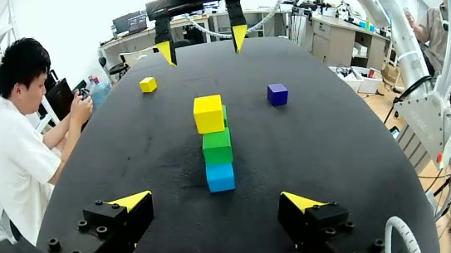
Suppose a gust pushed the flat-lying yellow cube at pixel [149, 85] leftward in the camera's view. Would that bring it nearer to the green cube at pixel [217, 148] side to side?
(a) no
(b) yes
(a) no
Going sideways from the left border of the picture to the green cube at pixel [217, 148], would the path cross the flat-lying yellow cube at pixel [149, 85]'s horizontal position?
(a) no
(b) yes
(b) yes
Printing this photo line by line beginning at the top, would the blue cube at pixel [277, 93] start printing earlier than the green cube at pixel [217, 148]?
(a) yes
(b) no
(a) yes
